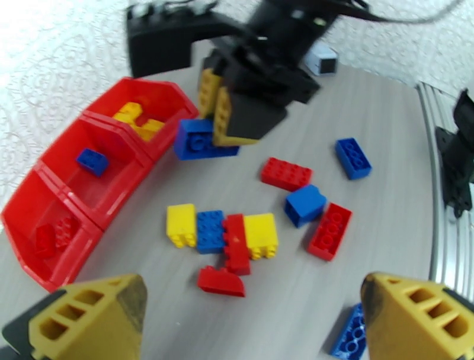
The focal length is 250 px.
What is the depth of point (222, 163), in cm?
36.2
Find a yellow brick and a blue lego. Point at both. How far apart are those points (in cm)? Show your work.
Yellow brick: at (260, 228), depth ≈ 26.3 cm
Blue lego: at (305, 204), depth ≈ 27.8 cm
Difference in the image plane ≈ 5.7 cm
Depth difference = 27.8 - 26.3 = 1.5 cm
Straight-line distance = √(difference in the image plane² + depth difference²) = √(5.7² + 1.5²) = 5.9 cm
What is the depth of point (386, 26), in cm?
47.3
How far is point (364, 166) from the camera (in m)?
0.329
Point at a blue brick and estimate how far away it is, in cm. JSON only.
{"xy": [356, 165], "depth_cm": 32.4}
